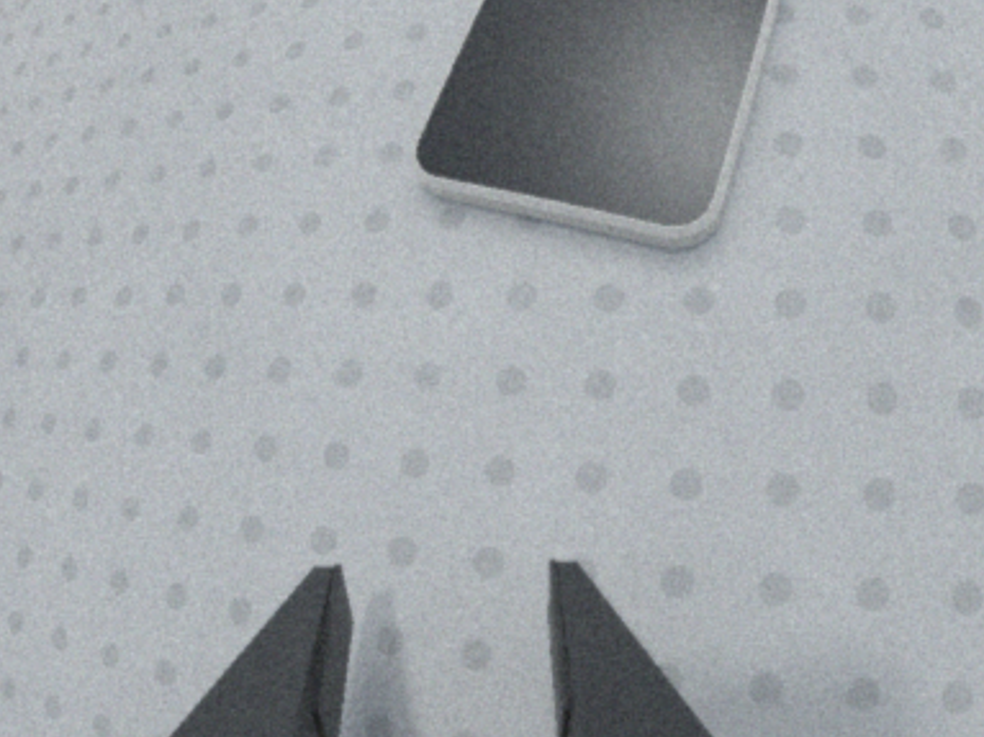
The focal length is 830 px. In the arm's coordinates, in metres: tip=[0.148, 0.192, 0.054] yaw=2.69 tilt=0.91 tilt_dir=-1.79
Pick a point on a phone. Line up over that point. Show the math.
Phone: pixel (628, 16)
Where the gripper would land if it went straight down: (471, 594)
Gap right in the picture ≈ 0.044 m
Gap up in the picture ≈ 0.130 m
Picture right, in the arm's axes = (cos(yaw), sin(yaw)) = (cos(2.69), sin(2.69)) = (-0.900, 0.436)
Picture up, in the arm's axes = (-sin(yaw), cos(yaw)) = (-0.436, -0.900)
Move = gap right · picture right + gap up · picture up = 0.044 · (-0.900, 0.436) + 0.130 · (-0.436, -0.900) = (-0.096, -0.098) m
Goal = tip + move = (0.148, 0.192) + (-0.096, -0.098) = (0.052, 0.094) m
Length of the move = √((-0.096)² + (-0.098)²) = 0.137 m
Lined up before moving (within 0.02 m)? 0.137 ≥ 0.02, so no
